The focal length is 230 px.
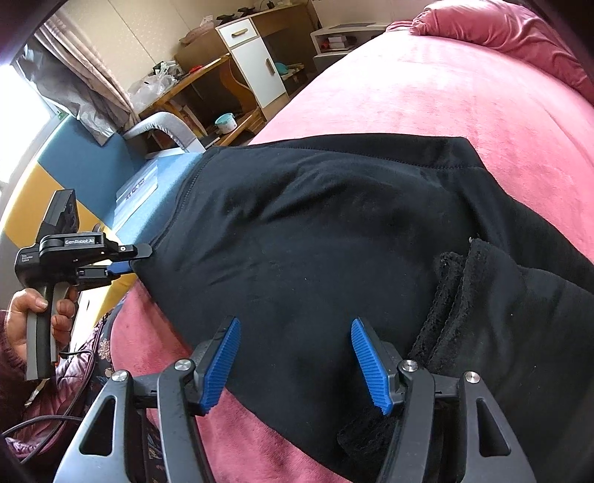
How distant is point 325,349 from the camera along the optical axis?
0.403 ft

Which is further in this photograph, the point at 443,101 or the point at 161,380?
the point at 443,101

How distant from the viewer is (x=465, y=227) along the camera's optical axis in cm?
11.7

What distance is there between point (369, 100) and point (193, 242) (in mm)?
284

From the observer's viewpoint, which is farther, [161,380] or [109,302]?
[109,302]

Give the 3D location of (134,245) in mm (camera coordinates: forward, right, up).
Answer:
(221, -188, 15)

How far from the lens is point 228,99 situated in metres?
1.05

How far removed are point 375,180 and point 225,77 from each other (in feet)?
4.17

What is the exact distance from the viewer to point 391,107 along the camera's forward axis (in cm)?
22.0

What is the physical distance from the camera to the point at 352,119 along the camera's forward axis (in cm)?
23.4

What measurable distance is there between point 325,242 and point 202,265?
10.5cm

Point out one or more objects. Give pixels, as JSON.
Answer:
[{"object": "pink bed", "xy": [464, 93]}]

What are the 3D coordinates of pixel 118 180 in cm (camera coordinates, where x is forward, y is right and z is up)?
(82.0, -85.0, 37.7)

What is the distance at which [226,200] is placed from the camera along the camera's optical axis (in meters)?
0.20

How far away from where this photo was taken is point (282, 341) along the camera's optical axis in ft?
0.44

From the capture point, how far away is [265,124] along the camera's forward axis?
4.196ft

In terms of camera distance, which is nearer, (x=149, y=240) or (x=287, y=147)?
(x=287, y=147)

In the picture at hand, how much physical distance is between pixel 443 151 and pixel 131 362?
1.093ft
